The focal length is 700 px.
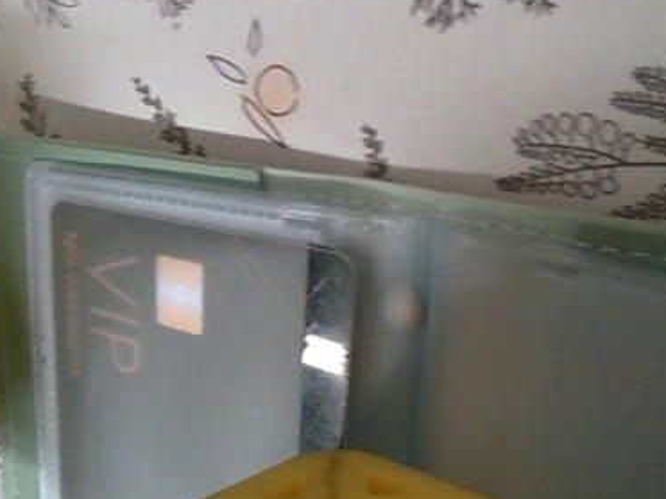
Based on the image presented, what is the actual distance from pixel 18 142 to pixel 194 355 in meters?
0.053

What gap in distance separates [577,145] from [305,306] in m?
0.043

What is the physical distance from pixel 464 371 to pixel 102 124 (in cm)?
7.3

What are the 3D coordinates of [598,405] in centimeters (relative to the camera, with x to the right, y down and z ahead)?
(3.1, 1.8, 8.3)

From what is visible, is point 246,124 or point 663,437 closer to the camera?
point 663,437

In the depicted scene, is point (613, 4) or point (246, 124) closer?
point (613, 4)

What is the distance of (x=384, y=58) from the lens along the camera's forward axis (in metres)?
0.091

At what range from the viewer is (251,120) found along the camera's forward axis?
0.340 feet

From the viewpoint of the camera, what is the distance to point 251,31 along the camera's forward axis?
0.330 ft

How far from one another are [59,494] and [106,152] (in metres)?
0.069

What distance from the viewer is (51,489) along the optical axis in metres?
0.138

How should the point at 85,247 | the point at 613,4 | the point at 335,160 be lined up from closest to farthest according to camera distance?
the point at 613,4, the point at 335,160, the point at 85,247

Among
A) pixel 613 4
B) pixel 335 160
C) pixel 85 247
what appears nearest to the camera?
pixel 613 4

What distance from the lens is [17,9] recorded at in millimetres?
125

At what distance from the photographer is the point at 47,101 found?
12.5cm

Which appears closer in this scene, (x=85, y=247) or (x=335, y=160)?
(x=335, y=160)

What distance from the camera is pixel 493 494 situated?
3.65 inches

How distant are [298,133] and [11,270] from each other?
6.8 centimetres

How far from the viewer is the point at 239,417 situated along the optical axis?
111 mm

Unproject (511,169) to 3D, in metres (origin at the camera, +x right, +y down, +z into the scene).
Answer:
(0.022, -0.010, 0.085)

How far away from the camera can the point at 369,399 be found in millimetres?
99

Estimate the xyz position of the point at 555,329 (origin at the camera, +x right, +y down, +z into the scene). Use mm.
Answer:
(27, 10, 84)

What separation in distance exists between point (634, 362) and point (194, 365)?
0.216 ft
